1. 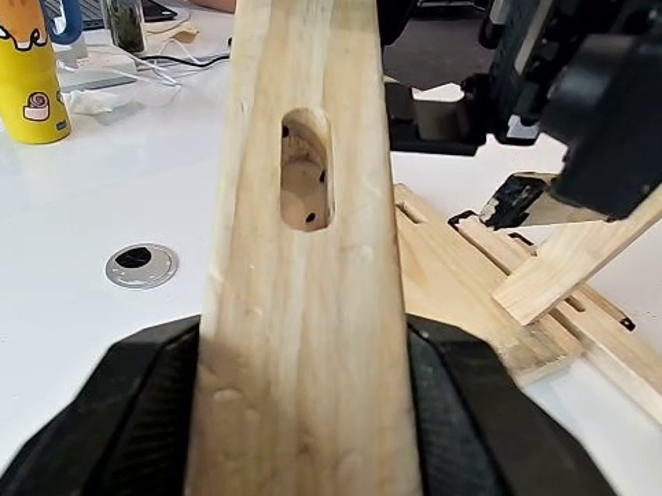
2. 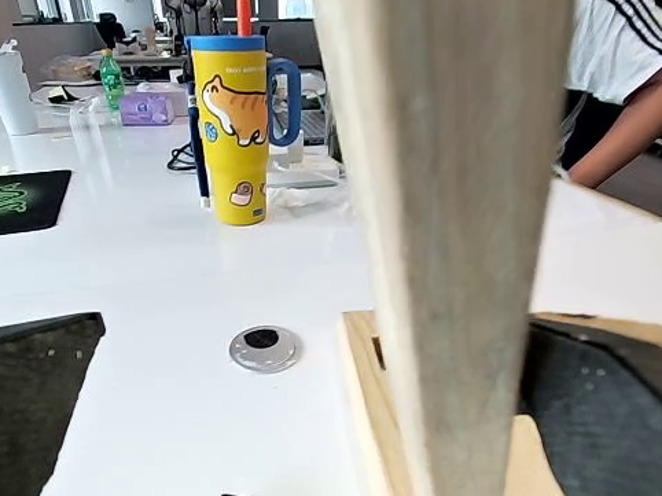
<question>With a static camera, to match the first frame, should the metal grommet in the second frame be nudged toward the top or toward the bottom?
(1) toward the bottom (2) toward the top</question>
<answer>2</answer>
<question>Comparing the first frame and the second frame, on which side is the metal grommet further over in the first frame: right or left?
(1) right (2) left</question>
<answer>2</answer>
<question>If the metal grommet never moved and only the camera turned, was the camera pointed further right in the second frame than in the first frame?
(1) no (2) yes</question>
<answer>1</answer>
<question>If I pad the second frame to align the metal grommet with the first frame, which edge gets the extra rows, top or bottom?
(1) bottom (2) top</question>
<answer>1</answer>
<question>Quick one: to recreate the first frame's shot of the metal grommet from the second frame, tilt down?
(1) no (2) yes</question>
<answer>2</answer>
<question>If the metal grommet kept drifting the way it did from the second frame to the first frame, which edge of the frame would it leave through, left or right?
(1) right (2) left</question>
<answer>2</answer>
